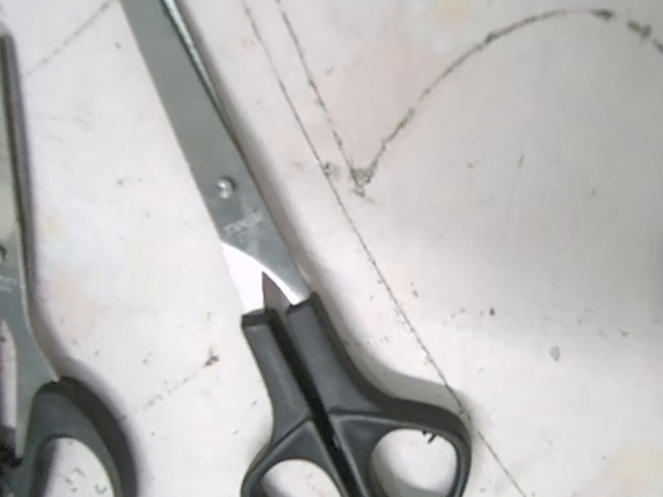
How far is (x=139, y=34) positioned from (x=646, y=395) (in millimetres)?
121

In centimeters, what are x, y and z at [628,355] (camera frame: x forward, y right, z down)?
(11.9, 6.3, 2.1)

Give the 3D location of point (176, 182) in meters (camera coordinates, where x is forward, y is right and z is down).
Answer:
(0.128, -0.029, -0.012)

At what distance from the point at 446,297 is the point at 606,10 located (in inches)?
2.28

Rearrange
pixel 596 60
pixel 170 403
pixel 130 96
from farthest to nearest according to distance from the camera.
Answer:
pixel 170 403 > pixel 130 96 > pixel 596 60

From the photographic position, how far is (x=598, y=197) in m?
0.110

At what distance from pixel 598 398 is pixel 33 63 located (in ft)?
0.419

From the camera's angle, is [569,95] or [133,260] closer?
[569,95]

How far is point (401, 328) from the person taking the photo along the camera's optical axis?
0.128m

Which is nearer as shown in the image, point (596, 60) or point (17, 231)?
point (596, 60)

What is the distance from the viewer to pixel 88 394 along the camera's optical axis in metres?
0.147

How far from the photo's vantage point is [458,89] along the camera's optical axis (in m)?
0.110

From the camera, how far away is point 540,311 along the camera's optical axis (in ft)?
0.394

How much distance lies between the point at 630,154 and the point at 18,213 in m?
0.120

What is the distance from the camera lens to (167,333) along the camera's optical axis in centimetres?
14.0

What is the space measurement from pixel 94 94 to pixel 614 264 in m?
0.104

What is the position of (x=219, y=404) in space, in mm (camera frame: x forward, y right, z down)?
(144, -24, 33)

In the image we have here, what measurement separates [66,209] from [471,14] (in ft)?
0.287

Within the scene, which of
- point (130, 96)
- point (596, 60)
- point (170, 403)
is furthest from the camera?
point (170, 403)

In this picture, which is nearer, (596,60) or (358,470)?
(596,60)

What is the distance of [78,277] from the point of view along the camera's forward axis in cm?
13.9

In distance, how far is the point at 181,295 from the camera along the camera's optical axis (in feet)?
0.446

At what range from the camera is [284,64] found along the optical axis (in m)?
0.116
